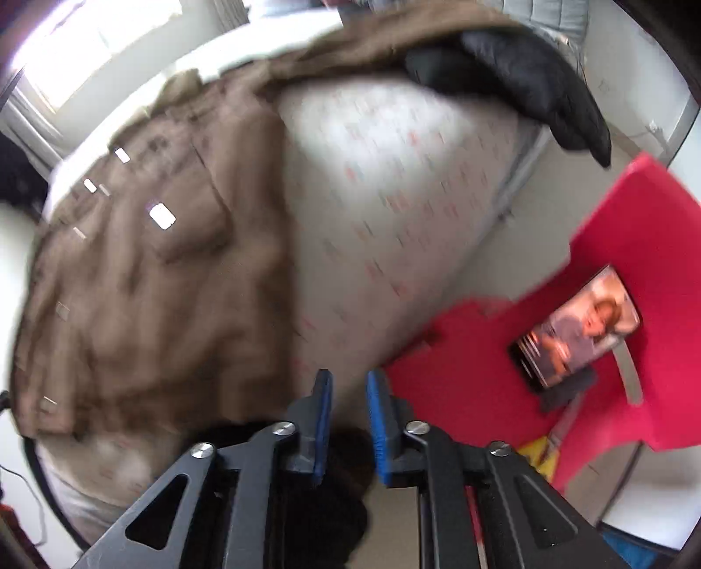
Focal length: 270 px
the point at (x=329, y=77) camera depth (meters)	0.27
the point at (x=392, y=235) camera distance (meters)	0.20
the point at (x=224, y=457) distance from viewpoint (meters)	0.07
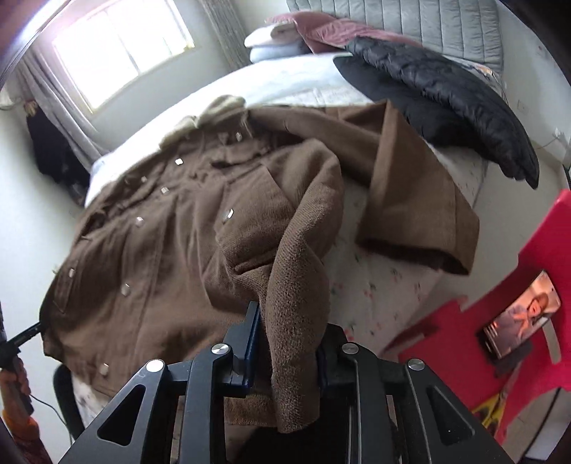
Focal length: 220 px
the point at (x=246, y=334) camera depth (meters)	0.09
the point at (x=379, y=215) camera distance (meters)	0.19
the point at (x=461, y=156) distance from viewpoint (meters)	0.24
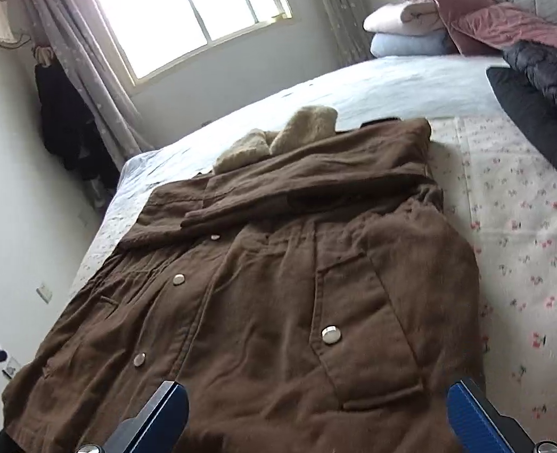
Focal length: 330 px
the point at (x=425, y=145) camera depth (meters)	0.43
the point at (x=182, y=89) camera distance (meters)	2.38
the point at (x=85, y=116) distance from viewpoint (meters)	1.92
